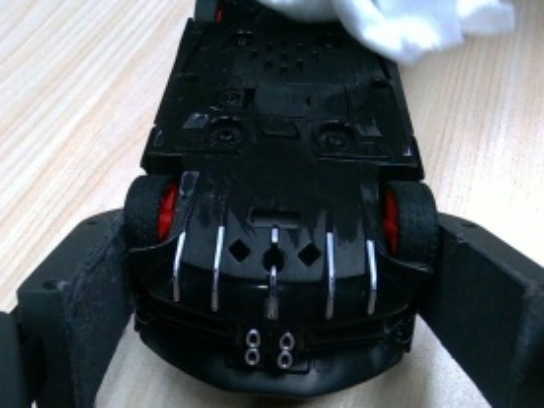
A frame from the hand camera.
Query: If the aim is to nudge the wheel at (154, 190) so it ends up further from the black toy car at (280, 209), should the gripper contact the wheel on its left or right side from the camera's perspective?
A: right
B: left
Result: A: right
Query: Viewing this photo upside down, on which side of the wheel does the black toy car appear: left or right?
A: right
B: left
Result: B: left
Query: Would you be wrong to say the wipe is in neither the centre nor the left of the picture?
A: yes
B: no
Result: B: no
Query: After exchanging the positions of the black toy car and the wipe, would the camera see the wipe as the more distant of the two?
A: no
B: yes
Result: A: no
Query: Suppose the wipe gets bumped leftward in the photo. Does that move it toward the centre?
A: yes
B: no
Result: A: yes
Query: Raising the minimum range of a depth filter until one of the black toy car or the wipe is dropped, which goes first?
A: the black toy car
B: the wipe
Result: A: the black toy car
